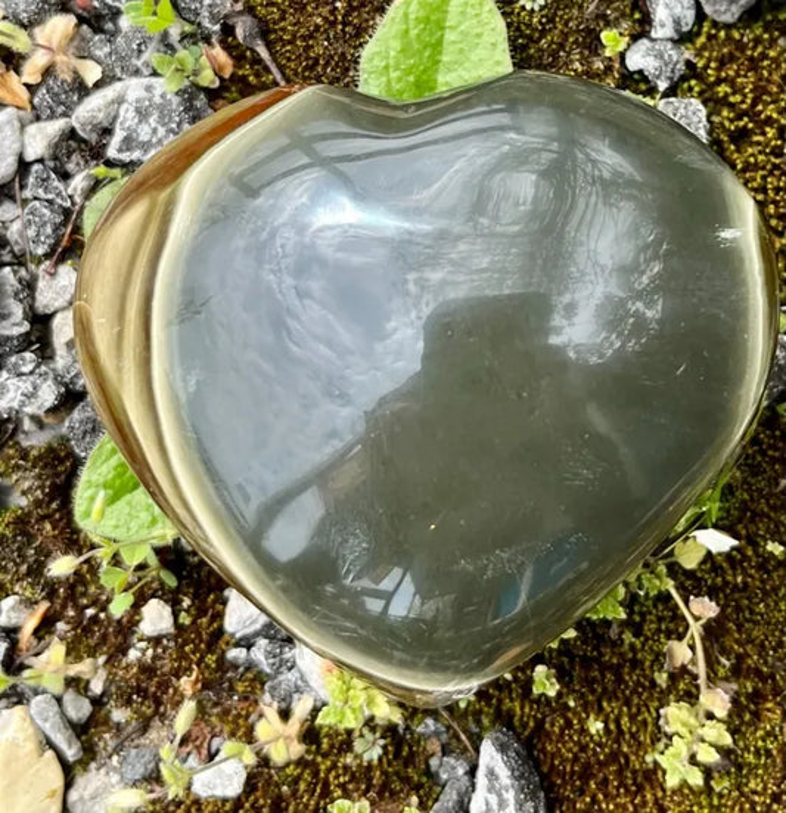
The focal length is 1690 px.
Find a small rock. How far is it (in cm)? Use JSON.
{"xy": [152, 118], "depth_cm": 25.2}
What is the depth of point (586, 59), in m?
0.249
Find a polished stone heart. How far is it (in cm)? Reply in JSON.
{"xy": [429, 357], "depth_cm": 18.8}
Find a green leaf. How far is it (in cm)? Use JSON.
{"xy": [118, 500], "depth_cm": 24.3}
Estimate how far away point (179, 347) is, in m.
0.195
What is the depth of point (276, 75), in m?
0.253
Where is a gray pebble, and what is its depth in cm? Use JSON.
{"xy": [55, 728], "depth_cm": 24.8}
